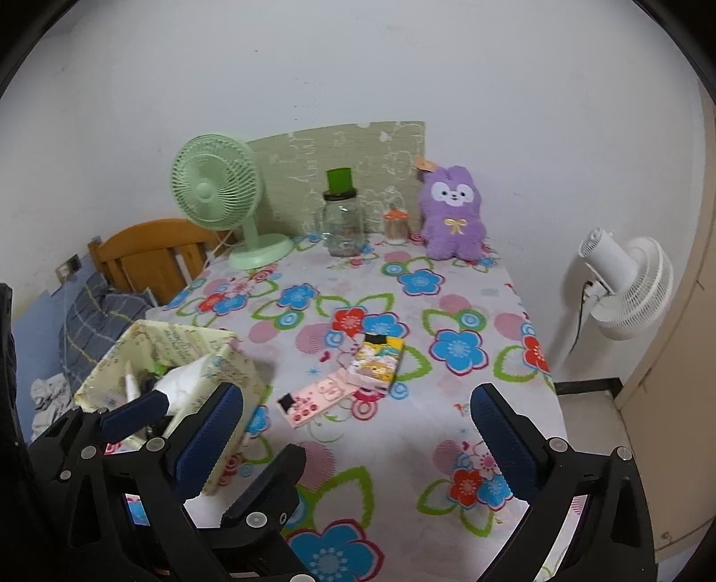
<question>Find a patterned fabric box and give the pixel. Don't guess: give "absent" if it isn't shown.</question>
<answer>(179, 340)</answer>
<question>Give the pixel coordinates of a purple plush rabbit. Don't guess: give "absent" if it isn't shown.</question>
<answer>(452, 220)</answer>
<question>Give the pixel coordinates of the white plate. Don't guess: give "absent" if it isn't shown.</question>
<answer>absent</answer>
